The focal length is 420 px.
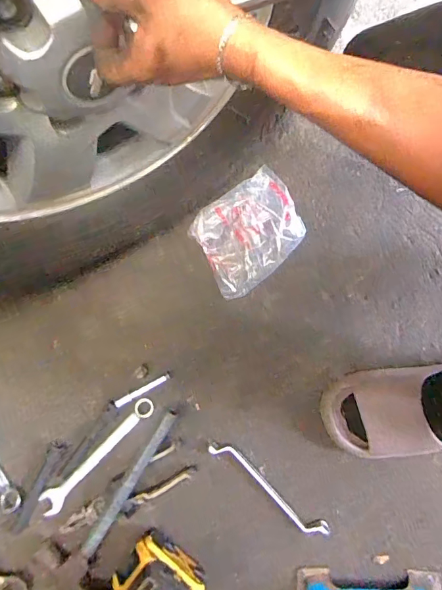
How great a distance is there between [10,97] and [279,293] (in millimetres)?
441

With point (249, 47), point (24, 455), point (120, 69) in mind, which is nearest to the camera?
point (249, 47)

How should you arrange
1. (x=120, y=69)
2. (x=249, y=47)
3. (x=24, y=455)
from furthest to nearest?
1. (x=24, y=455)
2. (x=120, y=69)
3. (x=249, y=47)

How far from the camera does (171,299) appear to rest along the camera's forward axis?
71.0 cm

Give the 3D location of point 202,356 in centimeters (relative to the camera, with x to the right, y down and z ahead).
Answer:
(-1.9, 9.0, 68.6)

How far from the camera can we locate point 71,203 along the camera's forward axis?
1.835ft

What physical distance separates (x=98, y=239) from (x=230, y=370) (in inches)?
10.87

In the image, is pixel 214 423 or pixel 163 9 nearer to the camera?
pixel 163 9

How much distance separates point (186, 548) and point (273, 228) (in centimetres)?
49.0

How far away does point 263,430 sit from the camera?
0.659m

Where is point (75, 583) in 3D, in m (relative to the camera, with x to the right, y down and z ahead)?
(-0.189, 0.393, 0.668)

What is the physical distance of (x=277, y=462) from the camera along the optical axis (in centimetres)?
65.7

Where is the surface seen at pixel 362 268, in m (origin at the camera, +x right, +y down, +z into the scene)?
(0.241, -0.047, 0.669)

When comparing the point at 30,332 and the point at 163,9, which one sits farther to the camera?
the point at 30,332

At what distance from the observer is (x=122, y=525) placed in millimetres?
667

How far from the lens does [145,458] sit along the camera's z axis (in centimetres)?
65.6

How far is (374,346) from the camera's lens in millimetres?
644

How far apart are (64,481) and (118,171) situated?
47.2 centimetres

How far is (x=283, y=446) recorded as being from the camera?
0.657 m

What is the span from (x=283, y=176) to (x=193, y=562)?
59.5 cm

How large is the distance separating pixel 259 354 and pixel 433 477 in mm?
317

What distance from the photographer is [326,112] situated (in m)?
0.285

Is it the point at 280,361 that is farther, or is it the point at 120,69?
the point at 280,361
